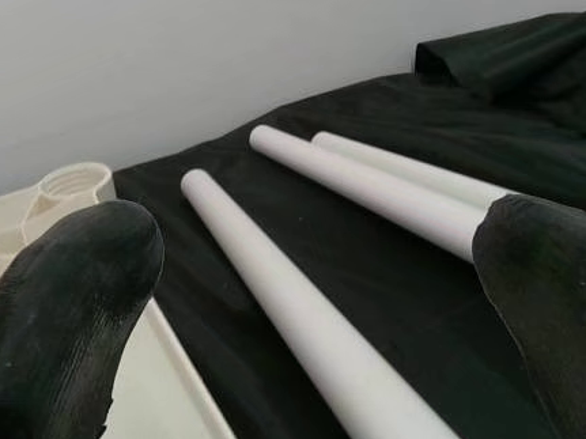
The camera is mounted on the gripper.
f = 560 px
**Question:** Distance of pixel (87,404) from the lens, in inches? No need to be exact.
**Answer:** 3 in

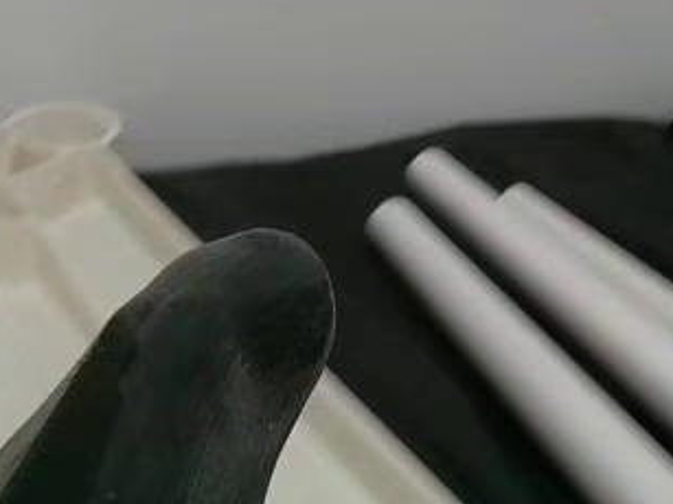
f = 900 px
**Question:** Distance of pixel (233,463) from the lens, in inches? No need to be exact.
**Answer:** 3 in

